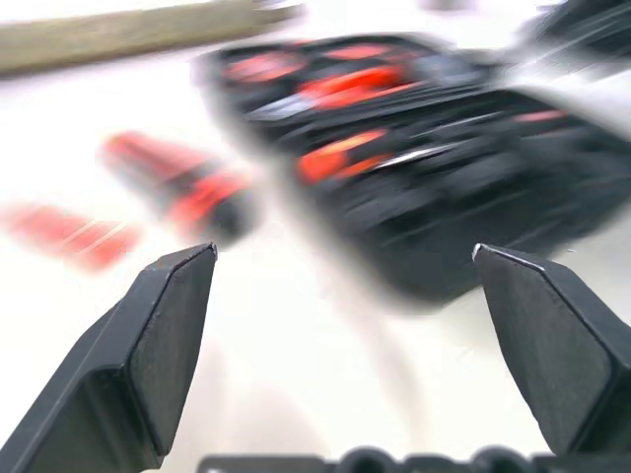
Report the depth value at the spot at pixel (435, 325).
Roughly 16.9cm.
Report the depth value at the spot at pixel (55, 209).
Roughly 21.0cm.
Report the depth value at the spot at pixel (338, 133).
Roughly 24.7cm.
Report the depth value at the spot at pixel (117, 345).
Roughly 6.1cm.
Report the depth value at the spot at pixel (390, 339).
Roughly 16.3cm.
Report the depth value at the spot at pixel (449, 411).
Roughly 14.4cm.
